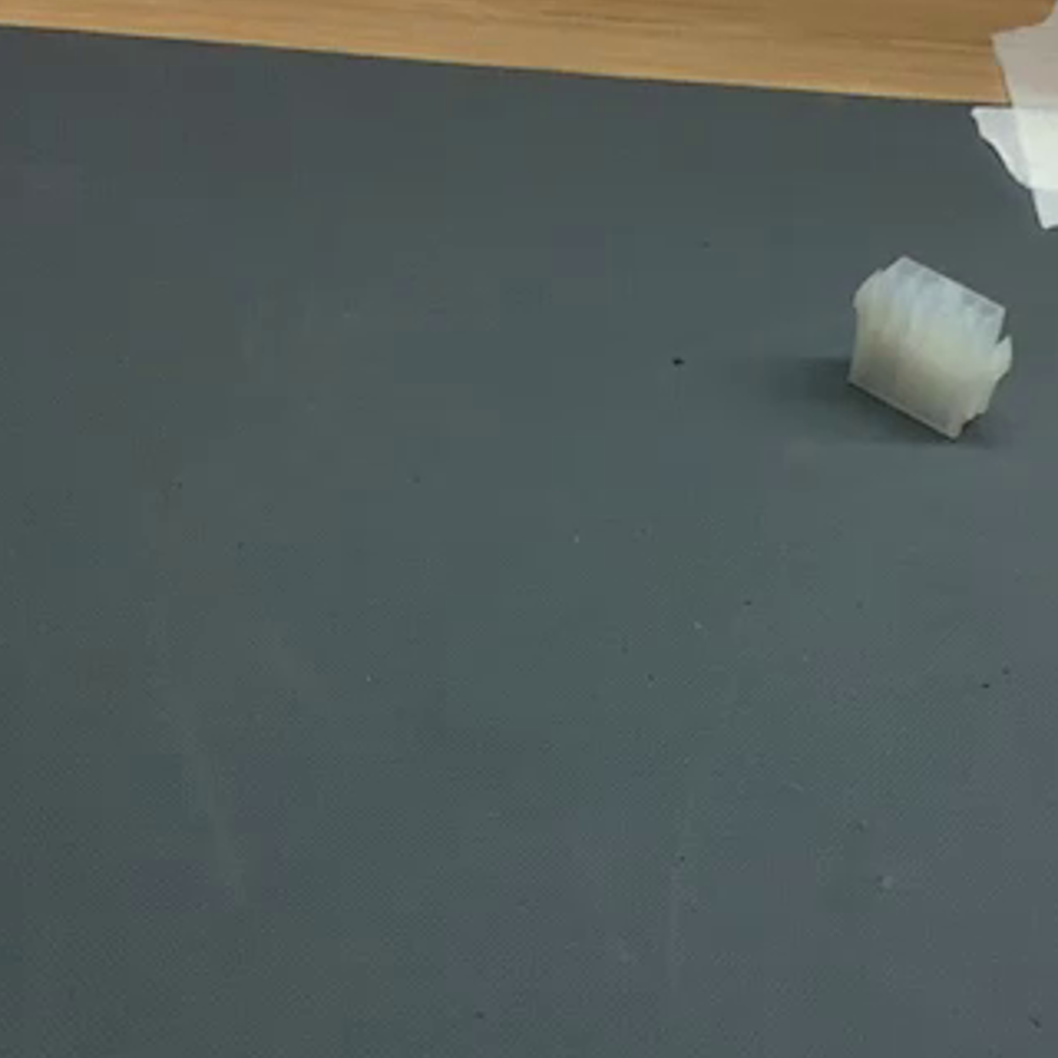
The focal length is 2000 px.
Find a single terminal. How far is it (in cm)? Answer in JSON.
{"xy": [934, 348], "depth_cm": 36.4}
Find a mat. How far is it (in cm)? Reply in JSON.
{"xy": [385, 732], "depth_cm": 31.1}
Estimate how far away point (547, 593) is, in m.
0.335
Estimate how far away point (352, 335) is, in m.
0.376
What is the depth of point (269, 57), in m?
0.436
